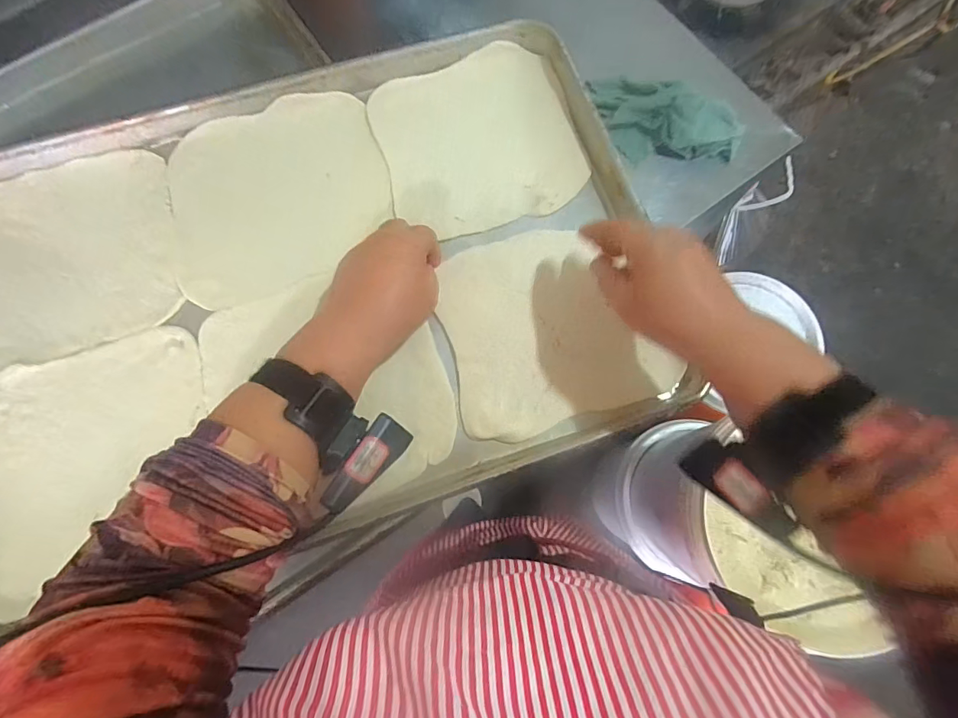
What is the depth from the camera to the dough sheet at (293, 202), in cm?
43.1
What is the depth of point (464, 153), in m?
0.445
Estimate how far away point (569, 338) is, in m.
0.399
